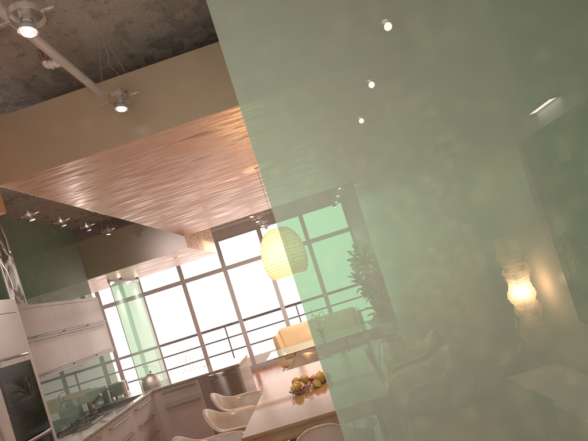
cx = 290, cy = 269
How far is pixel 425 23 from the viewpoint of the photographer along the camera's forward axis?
189 cm

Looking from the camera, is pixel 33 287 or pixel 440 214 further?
pixel 33 287

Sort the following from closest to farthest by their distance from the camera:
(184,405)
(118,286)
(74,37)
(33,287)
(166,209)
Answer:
1. (74,37)
2. (166,209)
3. (33,287)
4. (184,405)
5. (118,286)

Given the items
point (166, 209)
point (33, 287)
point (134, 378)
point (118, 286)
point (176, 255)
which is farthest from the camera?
point (134, 378)

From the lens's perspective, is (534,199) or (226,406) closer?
(534,199)

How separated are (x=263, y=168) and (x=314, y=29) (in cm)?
56

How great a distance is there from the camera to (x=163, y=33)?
3107 mm

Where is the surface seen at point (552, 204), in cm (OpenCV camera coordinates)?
(96, -24, 186)

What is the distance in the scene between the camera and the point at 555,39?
6.12 feet

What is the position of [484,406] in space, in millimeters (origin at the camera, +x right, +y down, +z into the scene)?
(718, 506, 1872)

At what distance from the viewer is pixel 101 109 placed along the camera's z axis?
3038mm

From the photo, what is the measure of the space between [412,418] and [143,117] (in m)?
2.28

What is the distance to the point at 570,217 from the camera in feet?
6.10

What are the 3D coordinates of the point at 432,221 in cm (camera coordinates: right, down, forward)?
(53, -18, 189)

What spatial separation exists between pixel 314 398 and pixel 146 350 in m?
5.72

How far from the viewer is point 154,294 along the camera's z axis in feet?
38.8

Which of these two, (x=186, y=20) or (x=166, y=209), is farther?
(x=166, y=209)

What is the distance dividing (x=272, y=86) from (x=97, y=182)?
2136 millimetres

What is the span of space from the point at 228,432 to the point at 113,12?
3.03 m

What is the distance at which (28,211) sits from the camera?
4557 mm

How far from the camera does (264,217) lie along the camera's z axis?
11651 mm

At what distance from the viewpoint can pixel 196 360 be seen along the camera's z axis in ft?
38.6

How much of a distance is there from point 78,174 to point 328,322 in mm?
2229
